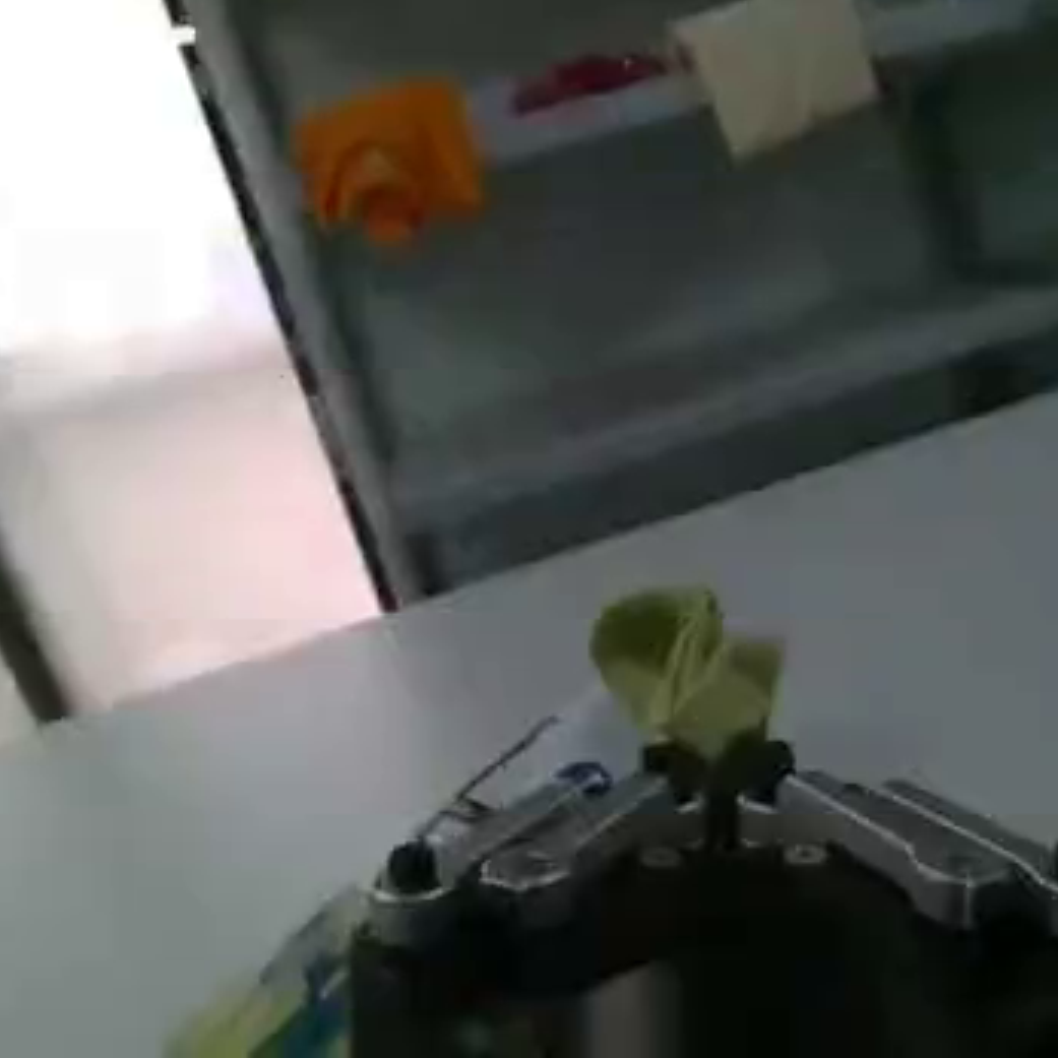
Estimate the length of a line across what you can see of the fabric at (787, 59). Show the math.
True span ≈ 19.7 cm
Edge pixels: (706, 92), (862, 30)
Span in the image = sqrt((862 - 706)^2 + (92 - 30)^2) = 168 px
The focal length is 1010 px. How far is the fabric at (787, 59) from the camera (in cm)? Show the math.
Distance = focal length * true span / span in the image = 1010 * 19.7 / 168 = 118.4 cm
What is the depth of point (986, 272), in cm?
148.7
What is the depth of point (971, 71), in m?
1.421
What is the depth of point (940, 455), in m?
0.625
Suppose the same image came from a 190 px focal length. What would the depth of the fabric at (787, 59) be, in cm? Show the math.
Distance = focal length * true span / span in the image = 190 * 19.7 / 168 = 22.3 cm
